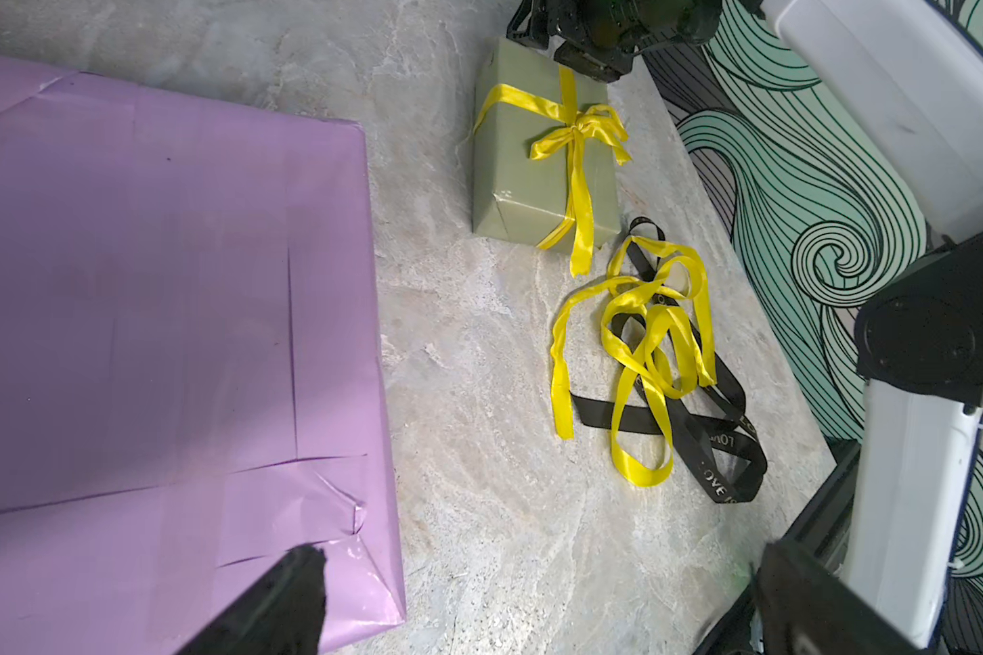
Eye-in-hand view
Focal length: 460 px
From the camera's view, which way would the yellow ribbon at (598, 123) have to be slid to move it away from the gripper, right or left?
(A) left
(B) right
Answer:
B
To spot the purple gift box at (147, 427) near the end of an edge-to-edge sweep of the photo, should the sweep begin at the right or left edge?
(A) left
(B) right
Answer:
B
